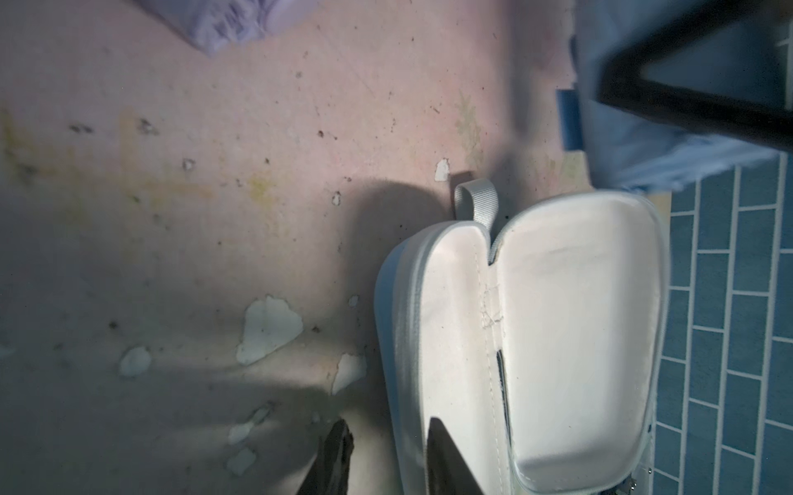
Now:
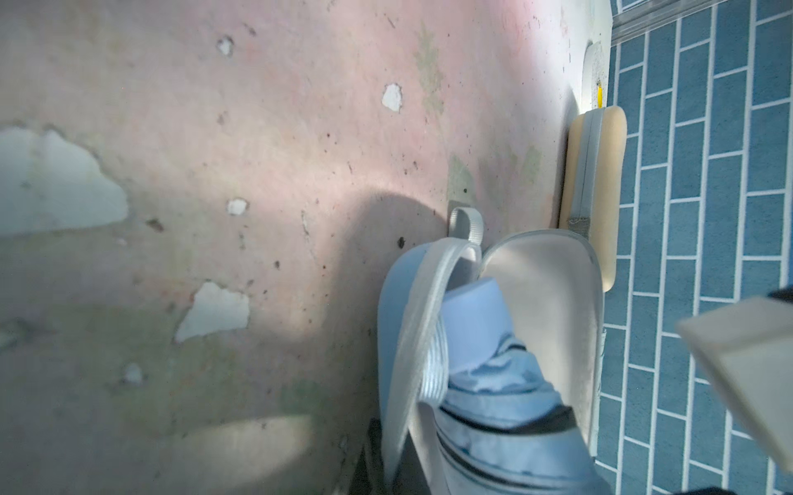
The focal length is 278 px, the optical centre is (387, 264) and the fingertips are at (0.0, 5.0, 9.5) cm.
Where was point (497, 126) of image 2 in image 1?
[532, 144]
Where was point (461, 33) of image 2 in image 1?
[494, 79]
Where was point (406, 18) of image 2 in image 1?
[447, 98]
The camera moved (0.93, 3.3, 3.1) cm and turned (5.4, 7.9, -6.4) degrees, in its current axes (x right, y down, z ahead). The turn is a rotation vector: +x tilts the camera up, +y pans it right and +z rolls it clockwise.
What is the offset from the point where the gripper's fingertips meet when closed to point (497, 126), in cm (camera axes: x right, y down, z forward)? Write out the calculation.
Match in image 1: (532, 144)
Lens distortion: small
With the camera's turn undone = (532, 144) rotated by (-5.4, -7.9, 6.4) degrees = (492, 193)
Disparity in y = 193 - 126 = 67 px
Pixels from centre = 193 - 264 = -71 px
Depth = (focal length · move down - pixels from centre · move ahead) / disparity = (278 · 3.3 - (-71) · 3.1) / 67 = (917.4 - (-220.1)) / 67 = 1137.5 / 67 = 17.0 cm
Right of the camera ≈ 6.7 cm
Down from the camera ≈ -7.9 cm
Offset = (right, down, depth) - fingertips = (6.7, -7.9, 17.0) - (0.0, 5.0, 9.5) = (6.7, -12.9, 7.5) cm
If I closed now, would that point be between the fingertips? no
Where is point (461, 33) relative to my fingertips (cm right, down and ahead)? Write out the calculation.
Match in image 1: (494, 79)
Lens distortion: small
With the camera's turn undone = (494, 79) rotated by (-5.4, -7.9, 6.4) degrees = (464, 131)
Disparity in y = 131 - 33 = 98 px
Pixels from centre = 131 - 264 = -133 px
Depth = (focal length · move down - pixels from centre · move ahead) / disparity = (278 · 3.3 - (-133) · 3.1) / 98 = (917.4 - (-412.3)) / 98 = 1329.7 / 98 = 13.6 cm
Right of the camera ≈ 3.6 cm
Down from the camera ≈ -10.7 cm
Offset = (right, down, depth) - fingertips = (3.6, -10.7, 13.6) - (0.0, 5.0, 9.5) = (3.6, -15.7, 4.1) cm
If I closed now, would that point be between the fingertips? no
